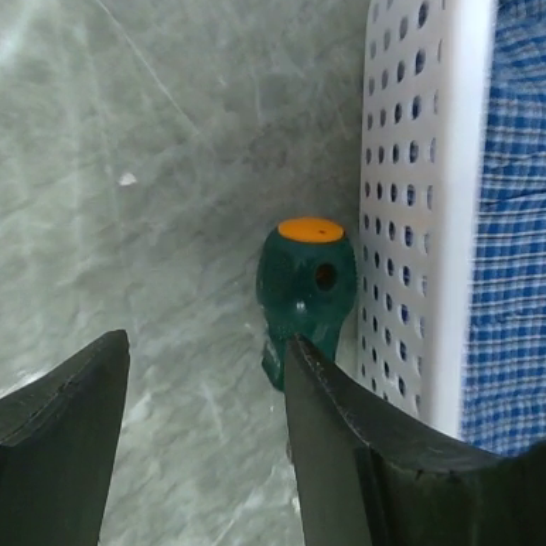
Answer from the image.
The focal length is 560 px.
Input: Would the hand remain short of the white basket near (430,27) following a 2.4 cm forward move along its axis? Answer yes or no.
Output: Yes.
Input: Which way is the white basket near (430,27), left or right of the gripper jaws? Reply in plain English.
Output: To bring the tool in line with the white basket near (430,27), nudge it right.
